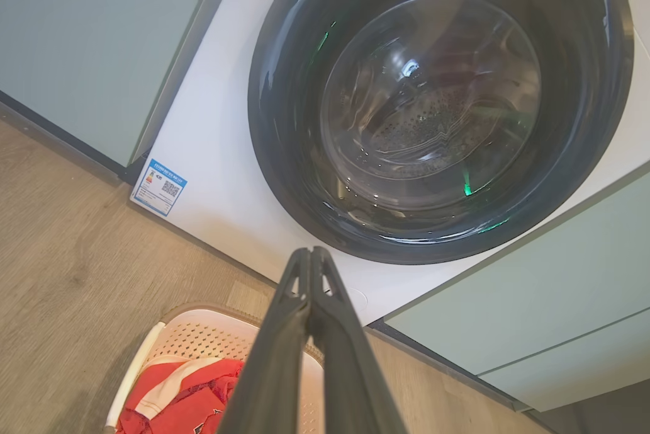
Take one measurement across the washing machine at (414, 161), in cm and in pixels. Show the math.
Real size ≈ 80.2 cm
Edges: (147, 161), (645, 161)
Size in the image = 645 - 147 = 498 px
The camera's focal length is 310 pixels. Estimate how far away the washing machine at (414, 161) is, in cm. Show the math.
Depth = focal length * real size / size in the image = 310 * 80.2 / 498 = 49.9 cm
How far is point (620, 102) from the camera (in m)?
0.367
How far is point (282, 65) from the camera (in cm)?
37.9
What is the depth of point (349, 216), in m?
0.514
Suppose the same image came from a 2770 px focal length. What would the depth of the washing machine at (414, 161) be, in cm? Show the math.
Depth = focal length * real size / size in the image = 2770 * 80.2 / 498 = 446.1 cm
